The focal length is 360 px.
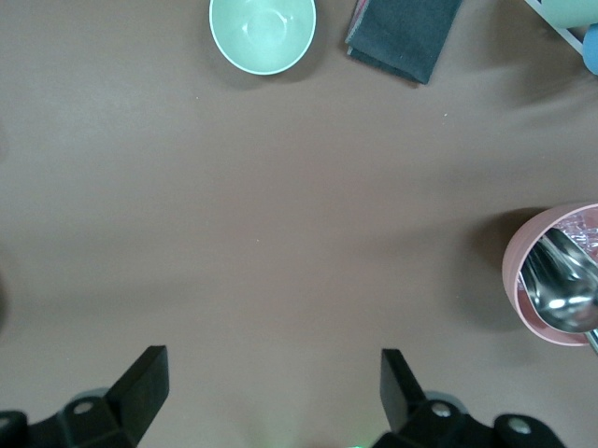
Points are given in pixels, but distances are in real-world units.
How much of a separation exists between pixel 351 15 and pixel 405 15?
6.5cm

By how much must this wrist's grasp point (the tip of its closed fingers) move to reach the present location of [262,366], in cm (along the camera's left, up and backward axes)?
(5.3, -16.9, -42.0)

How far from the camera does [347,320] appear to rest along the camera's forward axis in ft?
1.851

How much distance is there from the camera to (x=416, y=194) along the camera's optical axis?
51.3 cm

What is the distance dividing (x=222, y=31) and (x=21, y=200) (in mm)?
371

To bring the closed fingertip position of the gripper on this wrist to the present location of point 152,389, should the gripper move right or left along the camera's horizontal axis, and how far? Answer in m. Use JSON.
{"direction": "left", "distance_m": 0.045}

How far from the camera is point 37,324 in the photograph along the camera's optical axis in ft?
1.837

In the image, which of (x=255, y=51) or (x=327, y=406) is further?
(x=327, y=406)

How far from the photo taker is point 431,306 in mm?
560

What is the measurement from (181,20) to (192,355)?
19.07 inches

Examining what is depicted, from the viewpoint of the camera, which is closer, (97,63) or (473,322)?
(97,63)

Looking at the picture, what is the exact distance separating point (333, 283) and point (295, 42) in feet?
1.096

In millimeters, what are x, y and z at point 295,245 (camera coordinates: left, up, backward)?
(8, -28, -530)

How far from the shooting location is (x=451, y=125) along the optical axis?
1.601 feet

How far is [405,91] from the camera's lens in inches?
18.74

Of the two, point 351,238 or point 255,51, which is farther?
point 351,238

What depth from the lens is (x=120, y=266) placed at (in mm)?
536

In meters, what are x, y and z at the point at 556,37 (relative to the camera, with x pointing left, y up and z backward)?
(-0.328, 0.242, -0.461)

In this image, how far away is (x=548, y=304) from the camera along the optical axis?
0.482 m

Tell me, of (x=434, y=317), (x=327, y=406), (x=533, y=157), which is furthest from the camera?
(x=327, y=406)

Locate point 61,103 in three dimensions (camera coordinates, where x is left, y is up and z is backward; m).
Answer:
(0.318, 0.162, -0.474)

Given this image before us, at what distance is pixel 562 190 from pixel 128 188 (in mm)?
618

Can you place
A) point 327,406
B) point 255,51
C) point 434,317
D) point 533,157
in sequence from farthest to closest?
point 327,406, point 434,317, point 533,157, point 255,51

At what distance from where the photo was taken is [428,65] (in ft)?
1.485

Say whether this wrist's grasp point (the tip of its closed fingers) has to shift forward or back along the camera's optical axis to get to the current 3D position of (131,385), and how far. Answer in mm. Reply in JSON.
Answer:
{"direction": "back", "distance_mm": 46}

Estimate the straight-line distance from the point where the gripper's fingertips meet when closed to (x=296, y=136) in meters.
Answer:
0.373

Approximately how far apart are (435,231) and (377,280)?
11.3cm
